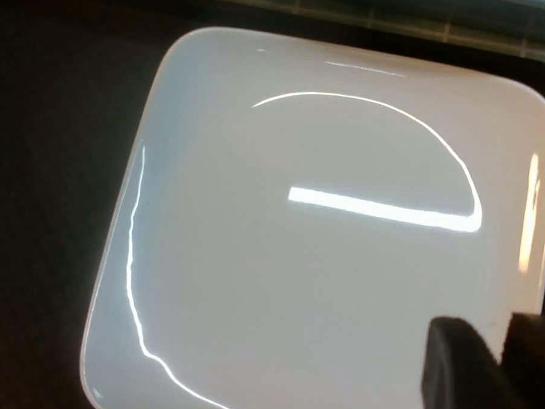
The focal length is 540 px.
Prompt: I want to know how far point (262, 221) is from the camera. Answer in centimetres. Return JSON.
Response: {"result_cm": 32.1}

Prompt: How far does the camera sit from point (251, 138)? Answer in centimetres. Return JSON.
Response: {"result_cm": 33.0}

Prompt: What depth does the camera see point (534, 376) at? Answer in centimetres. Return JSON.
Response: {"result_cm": 9.4}

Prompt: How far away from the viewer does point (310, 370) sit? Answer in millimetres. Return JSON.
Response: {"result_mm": 304}

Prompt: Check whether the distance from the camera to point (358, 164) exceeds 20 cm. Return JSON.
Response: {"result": true}

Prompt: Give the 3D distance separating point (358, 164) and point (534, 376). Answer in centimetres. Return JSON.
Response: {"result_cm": 23.5}

